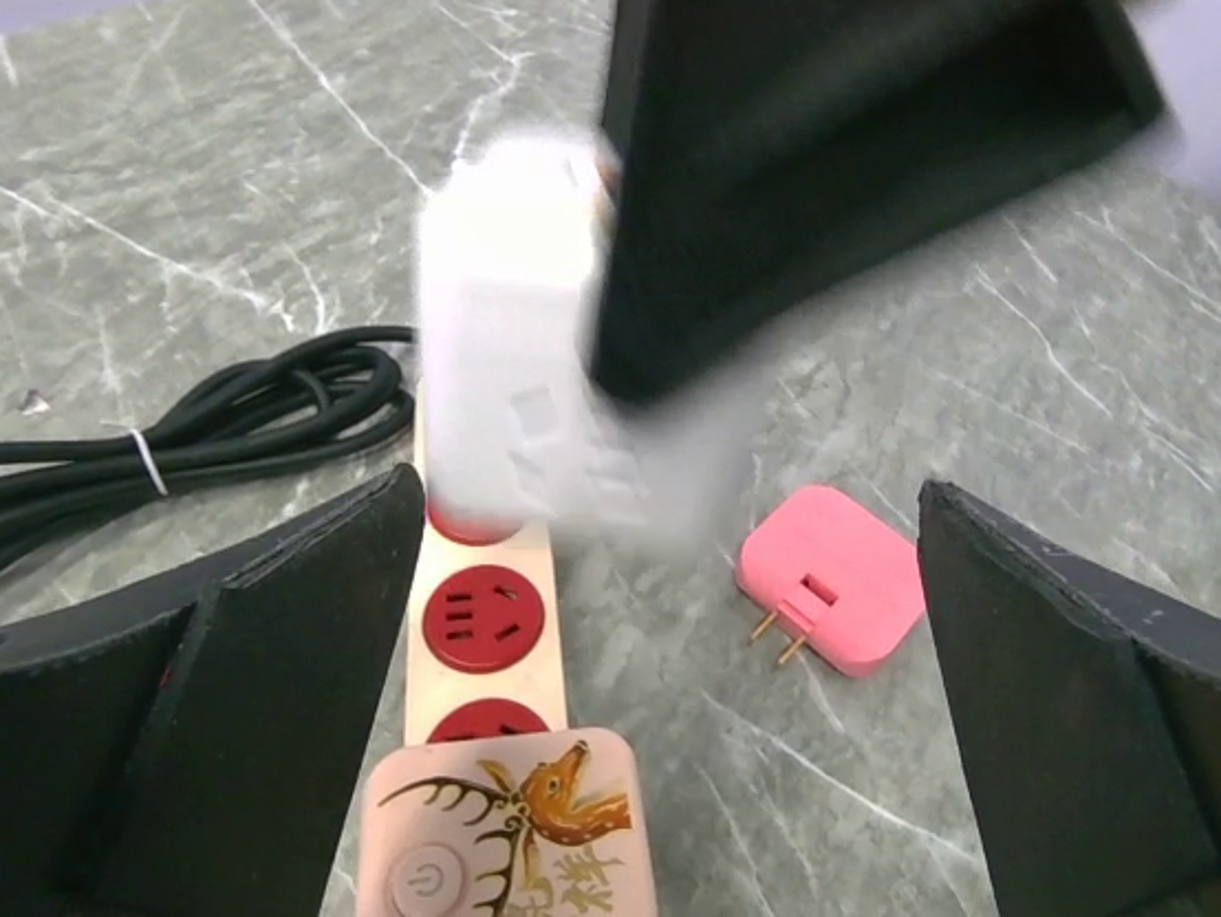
If I poke the right side of the white cube socket, as seen in the image, does it move closer to the pink cube adapter?
A) yes
B) no
B) no
Moving a pointer rightward across the image, is the pink cube adapter reached after the white cube socket?
A) no
B) yes
B) yes
